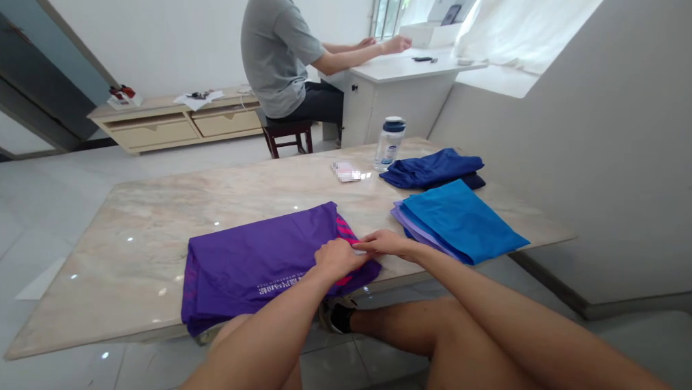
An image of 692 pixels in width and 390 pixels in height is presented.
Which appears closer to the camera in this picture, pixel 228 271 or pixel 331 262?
pixel 331 262

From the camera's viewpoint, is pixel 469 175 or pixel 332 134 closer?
pixel 469 175

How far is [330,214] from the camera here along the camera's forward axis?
595 millimetres

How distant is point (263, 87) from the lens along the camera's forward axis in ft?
3.488

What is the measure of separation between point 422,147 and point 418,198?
0.576 metres

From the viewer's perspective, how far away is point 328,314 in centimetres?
62.1

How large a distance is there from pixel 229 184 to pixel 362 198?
0.488m

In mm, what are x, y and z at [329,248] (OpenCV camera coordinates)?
(-34, 148, 430)

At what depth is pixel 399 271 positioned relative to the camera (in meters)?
0.499

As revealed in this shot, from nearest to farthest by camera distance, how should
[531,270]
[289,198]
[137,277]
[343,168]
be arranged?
[137,277] → [289,198] → [343,168] → [531,270]

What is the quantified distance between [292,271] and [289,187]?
38.6cm

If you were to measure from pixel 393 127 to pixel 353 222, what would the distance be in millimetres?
389

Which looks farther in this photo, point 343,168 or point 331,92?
point 331,92

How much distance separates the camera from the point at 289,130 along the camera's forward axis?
4.145ft

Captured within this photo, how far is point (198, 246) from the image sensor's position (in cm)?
49.9

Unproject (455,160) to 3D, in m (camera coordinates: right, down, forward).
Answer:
(0.339, -0.142, 0.767)

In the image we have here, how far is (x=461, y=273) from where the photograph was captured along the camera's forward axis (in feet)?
1.089

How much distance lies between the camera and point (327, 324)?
0.629m

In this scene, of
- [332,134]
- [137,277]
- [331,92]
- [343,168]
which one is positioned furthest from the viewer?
[332,134]

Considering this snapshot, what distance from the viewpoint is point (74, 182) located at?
4.665 ft

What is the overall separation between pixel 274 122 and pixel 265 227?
3.127 feet

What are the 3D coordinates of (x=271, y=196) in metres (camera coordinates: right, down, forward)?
(-0.254, 0.004, 0.692)

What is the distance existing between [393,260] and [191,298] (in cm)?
47.5
